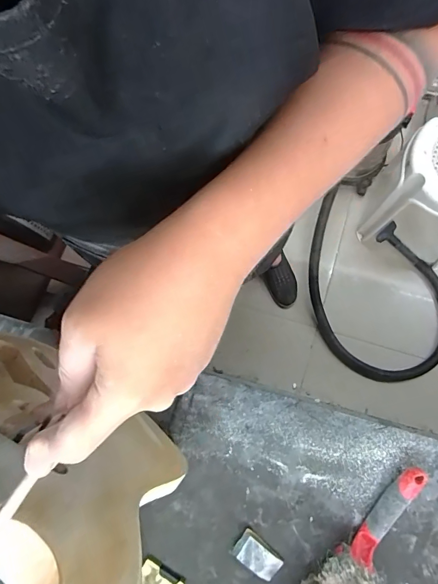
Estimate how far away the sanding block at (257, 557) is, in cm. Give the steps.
Edge pixels: (237, 539), (277, 572)
Actual size: about 7.9 cm
Size in pixels = sqrt((277 - 237)^2 + (572 - 539)^2) = 52 px
Focal length: about 370 px
Depth = focal length * actual size / size in pixels = 370 * 7.9 / 52 = 56.2 cm
